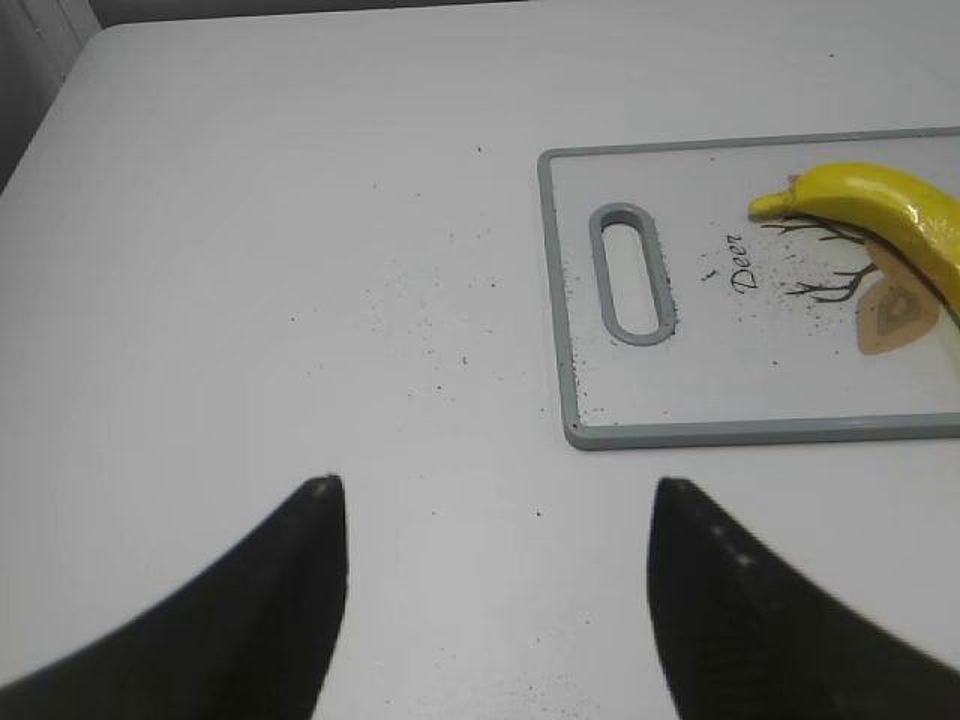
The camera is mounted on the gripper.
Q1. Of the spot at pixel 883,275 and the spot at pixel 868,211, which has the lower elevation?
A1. The spot at pixel 883,275.

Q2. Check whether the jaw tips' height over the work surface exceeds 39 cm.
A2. Nope.

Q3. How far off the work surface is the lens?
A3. 33.3 cm.

